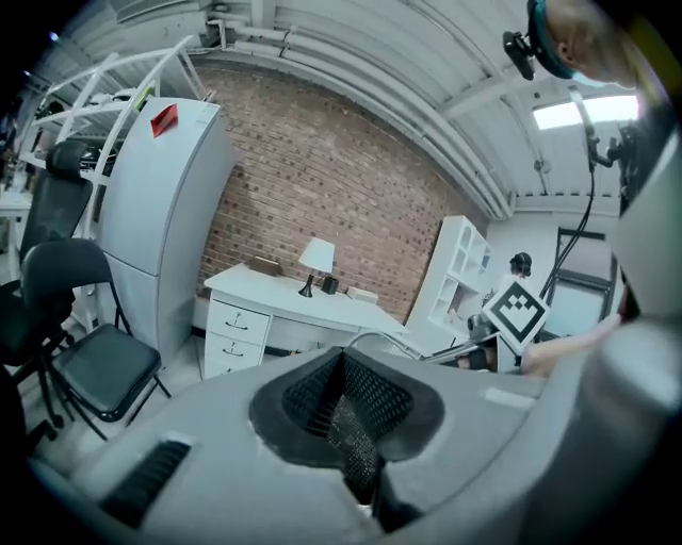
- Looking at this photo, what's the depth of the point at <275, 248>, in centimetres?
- About 122.4 cm
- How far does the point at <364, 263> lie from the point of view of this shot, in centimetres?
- About 151.0 cm
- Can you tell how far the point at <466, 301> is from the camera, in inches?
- About 80.7 in
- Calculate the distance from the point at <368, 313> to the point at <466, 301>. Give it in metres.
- About 1.935 m
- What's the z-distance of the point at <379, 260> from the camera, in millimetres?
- About 1559 mm
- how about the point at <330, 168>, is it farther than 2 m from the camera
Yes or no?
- No
